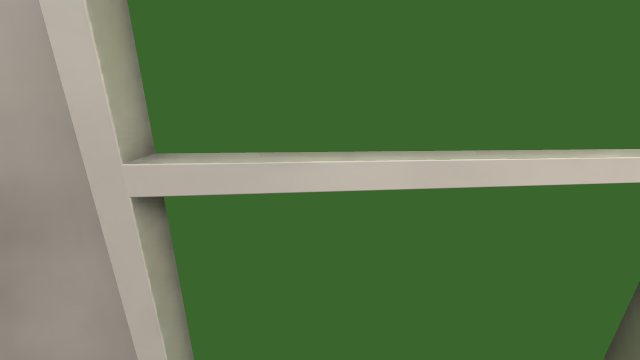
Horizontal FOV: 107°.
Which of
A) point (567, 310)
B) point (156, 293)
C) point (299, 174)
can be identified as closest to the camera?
point (299, 174)

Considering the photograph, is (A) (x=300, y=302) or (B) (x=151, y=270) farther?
(A) (x=300, y=302)

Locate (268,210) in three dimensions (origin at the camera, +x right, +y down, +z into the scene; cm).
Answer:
(-7.2, 4.2, 33.0)

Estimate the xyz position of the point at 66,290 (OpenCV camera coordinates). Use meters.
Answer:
(-0.429, 0.187, 0.402)

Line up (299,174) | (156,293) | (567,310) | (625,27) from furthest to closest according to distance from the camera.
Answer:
(567,310) → (625,27) → (156,293) → (299,174)

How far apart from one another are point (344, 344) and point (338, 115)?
15.33 inches

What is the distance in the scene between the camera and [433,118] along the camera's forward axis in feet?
1.05

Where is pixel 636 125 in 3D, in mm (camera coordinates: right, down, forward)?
(483, -83, 362)

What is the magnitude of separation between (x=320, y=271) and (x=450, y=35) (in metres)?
0.37

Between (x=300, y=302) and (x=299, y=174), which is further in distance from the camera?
(x=300, y=302)

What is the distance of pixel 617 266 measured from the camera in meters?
0.44

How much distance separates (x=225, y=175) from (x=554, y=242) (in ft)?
1.77

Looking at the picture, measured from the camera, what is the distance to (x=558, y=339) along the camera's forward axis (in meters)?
0.48

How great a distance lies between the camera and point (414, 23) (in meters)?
0.28

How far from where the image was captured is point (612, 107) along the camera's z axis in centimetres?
34.9

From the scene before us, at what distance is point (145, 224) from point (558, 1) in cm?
56.8

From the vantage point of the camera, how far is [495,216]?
379 mm

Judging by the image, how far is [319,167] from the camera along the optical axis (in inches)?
10.22

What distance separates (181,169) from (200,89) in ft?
0.33

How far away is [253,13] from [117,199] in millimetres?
245

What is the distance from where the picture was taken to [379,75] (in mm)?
297

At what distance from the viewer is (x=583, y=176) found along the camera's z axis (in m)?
0.30
